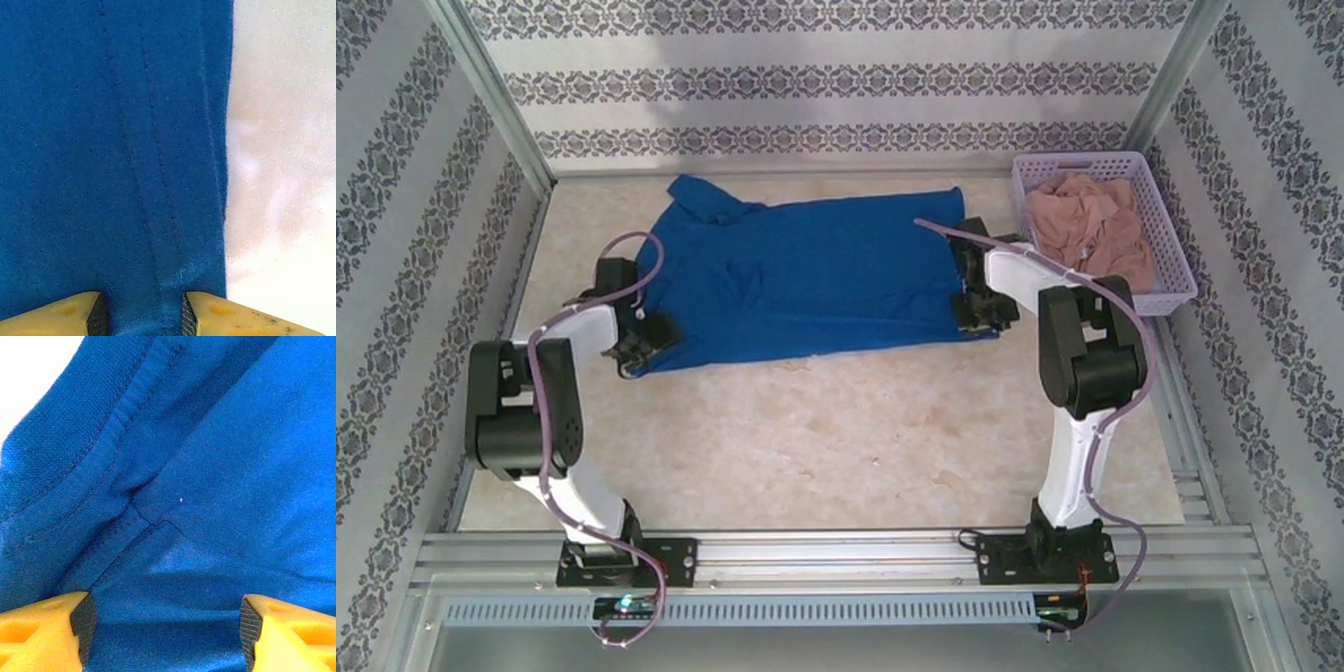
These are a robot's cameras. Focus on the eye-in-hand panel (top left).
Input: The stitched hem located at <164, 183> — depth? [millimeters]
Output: 85 millimeters
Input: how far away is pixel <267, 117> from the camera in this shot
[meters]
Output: 0.089 meters
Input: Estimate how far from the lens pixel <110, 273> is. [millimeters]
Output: 90 millimeters
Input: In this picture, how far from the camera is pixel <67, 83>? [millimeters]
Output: 74 millimeters
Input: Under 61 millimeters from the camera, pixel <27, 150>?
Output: No
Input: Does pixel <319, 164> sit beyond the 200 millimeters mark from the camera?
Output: No
